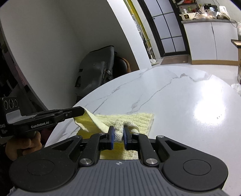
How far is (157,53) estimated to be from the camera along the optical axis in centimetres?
227.2

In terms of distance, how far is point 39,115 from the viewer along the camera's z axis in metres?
0.198

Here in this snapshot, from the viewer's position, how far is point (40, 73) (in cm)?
69.5

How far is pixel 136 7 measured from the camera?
169.5 centimetres

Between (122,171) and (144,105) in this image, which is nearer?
(122,171)

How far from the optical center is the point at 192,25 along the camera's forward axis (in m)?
1.108

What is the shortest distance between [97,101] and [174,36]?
2311mm

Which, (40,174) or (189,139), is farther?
(189,139)

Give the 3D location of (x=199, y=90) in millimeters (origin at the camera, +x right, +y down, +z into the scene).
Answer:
(192, -28, 217)

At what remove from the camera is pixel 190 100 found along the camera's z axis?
0.688ft

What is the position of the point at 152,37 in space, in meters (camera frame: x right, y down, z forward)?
(0.719, -1.400, 2.045)

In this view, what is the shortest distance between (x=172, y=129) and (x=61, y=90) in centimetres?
89.6

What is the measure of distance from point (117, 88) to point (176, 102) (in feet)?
0.737

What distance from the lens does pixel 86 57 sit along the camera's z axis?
33.44 inches

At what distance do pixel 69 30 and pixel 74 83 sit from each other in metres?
0.535

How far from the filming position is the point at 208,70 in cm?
125.3

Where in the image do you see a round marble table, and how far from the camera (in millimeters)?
(173,96), 244 millimeters

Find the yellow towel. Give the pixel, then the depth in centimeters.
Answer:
(140, 119), 22.8 centimeters

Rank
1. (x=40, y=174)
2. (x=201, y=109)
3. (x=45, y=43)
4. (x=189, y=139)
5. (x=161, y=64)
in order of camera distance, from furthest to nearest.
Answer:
(x=161, y=64)
(x=45, y=43)
(x=201, y=109)
(x=189, y=139)
(x=40, y=174)
